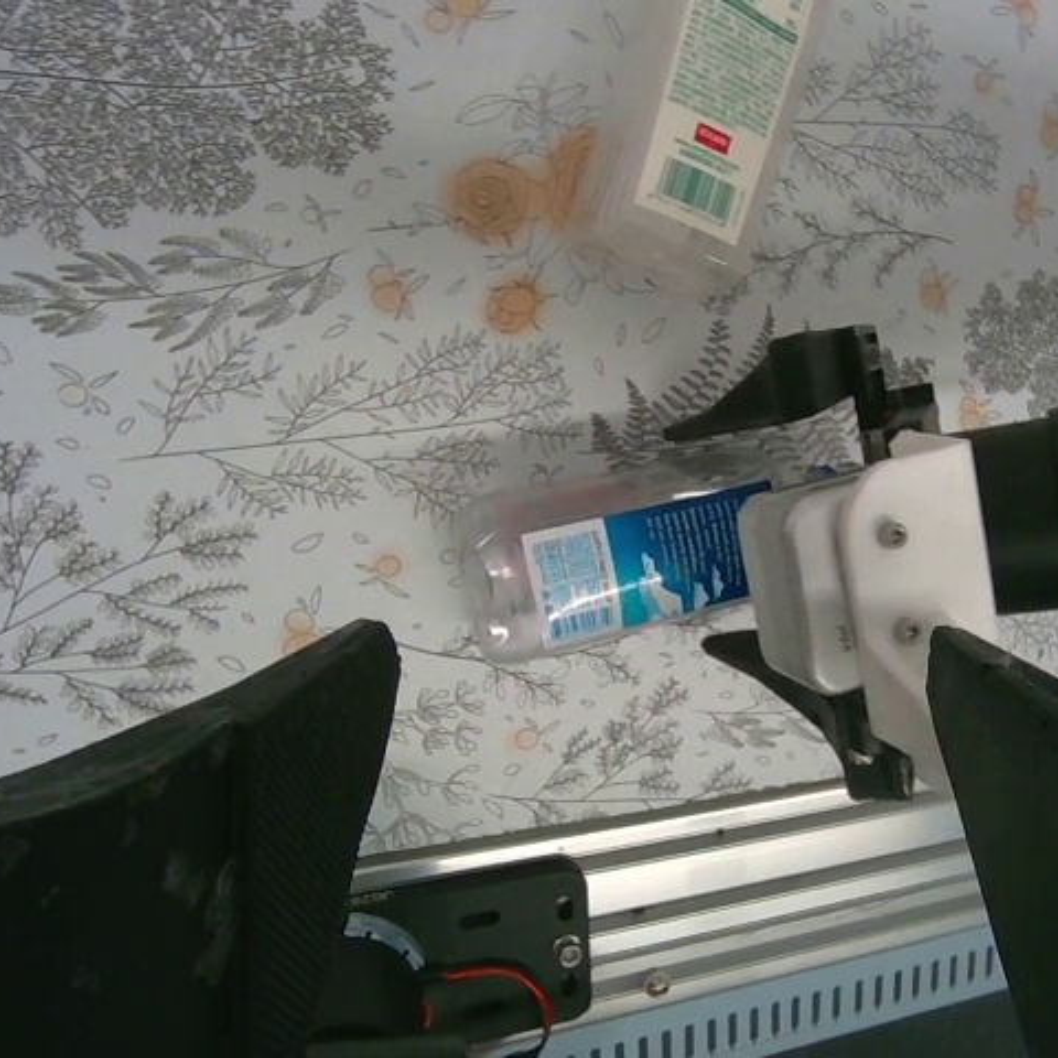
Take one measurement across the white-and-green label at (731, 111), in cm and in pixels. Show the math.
Actual span: about 4.1 cm
Edges: (663, 92), (780, 126)
Span in pixels = sqrt((780 - 663)^2 + (126 - 92)^2) = 122 px
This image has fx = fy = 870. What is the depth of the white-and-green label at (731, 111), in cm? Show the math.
Depth = focal length * actual span / span in pixels = 870 * 4.1 / 122 = 29.2 cm
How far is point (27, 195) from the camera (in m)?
0.272
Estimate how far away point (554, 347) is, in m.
0.330
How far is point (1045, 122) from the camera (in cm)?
38.4
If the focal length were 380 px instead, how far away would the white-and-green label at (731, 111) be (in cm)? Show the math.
Depth = focal length * actual span / span in pixels = 380 * 4.1 / 122 = 12.8 cm
